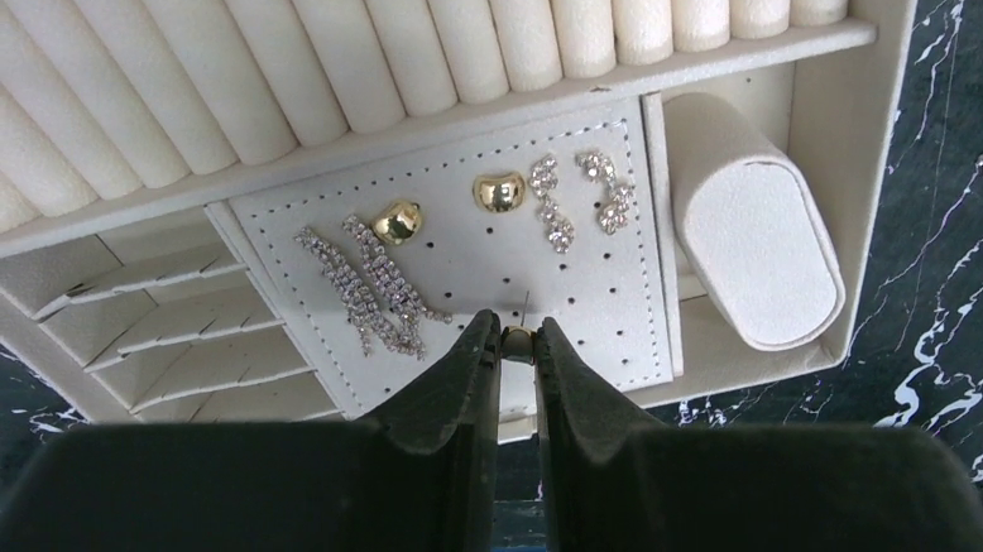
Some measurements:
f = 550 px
How far left/right must the TCP travel to sit in line with the gold stud located at (497, 191), in cm?
Answer:
left by 0.5
would 3 cm of forward travel leave the gripper short of the gold stud located at (497, 191)
Write 1 for yes and 0 for no.
Answer:
0
